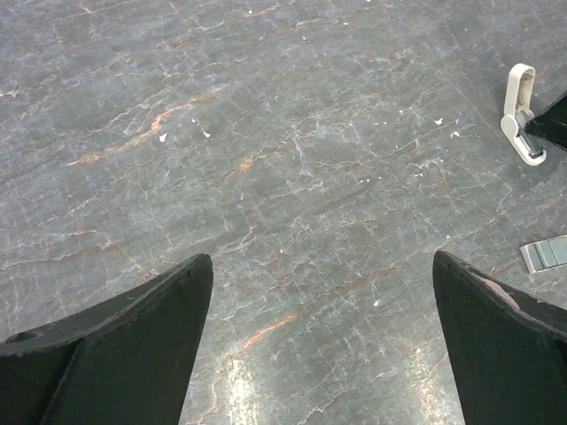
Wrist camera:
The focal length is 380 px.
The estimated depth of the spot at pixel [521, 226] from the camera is 38.7 cm.
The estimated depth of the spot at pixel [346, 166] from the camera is 41.8 cm.
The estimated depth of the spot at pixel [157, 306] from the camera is 10.3 cm.
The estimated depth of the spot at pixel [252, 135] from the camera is 43.4 cm.
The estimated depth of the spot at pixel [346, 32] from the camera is 48.2 cm.
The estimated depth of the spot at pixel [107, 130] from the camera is 44.1 cm.
